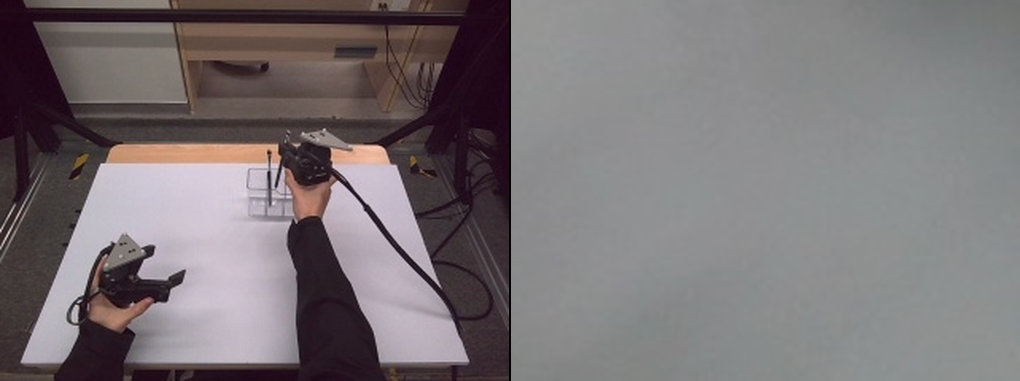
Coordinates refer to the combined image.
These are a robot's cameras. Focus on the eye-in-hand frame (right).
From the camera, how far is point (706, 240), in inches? 8.8 inches
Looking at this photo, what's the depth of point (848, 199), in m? 0.243 meters
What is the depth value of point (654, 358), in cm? 19.7 centimeters
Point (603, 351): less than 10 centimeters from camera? No
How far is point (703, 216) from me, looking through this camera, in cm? 22.9 centimeters
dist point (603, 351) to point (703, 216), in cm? 5.3 centimeters
